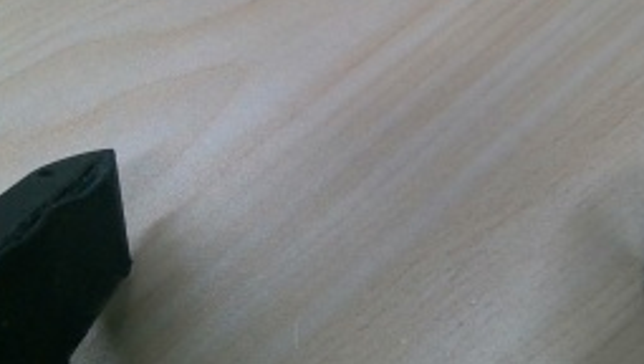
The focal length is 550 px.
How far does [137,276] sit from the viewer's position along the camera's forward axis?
99mm

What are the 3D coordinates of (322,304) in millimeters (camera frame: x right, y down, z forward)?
(0, 21, 96)

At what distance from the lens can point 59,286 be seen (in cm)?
7.1

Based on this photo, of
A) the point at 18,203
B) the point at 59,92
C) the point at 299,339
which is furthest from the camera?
the point at 59,92

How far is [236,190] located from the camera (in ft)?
0.344

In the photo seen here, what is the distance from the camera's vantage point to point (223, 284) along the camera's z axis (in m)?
0.098

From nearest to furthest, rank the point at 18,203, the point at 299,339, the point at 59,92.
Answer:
1. the point at 18,203
2. the point at 299,339
3. the point at 59,92

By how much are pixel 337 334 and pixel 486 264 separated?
0.095 feet

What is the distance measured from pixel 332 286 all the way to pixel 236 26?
0.060 meters

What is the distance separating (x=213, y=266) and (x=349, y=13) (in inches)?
2.43

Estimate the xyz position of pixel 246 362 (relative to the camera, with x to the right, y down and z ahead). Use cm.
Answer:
(-1.2, 3.0, 9.3)

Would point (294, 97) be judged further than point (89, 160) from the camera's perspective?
Yes

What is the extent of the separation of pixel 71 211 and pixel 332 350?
1.84 inches

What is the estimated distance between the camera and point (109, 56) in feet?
0.385

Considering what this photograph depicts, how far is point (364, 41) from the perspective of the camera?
0.383 feet

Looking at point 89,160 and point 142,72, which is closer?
point 89,160

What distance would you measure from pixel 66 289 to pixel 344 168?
5.3 cm

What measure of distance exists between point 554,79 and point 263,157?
0.062 m

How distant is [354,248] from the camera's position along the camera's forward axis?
100mm

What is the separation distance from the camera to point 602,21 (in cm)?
11.7

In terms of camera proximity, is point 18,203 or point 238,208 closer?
point 18,203

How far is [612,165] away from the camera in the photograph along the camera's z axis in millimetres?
104

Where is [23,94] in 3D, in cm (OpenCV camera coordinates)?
(-6.2, -1.8, 11.4)
